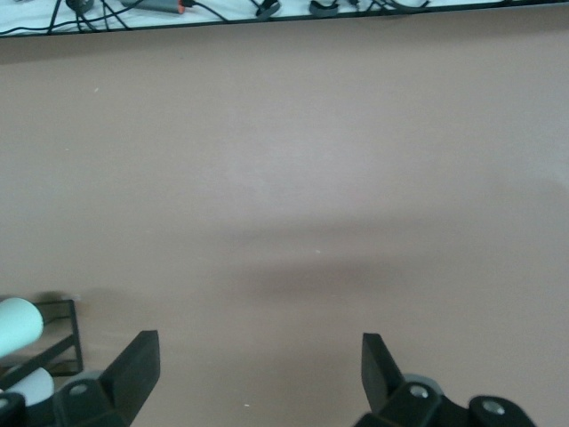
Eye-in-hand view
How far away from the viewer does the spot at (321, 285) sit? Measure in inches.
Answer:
22.7 in
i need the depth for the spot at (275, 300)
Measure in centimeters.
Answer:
58.1 cm
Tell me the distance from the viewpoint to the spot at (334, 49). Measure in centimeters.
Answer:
54.5 cm
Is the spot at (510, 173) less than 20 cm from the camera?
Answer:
No
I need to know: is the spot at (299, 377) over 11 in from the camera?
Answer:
Yes
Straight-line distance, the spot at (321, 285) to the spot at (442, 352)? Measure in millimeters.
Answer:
237 mm
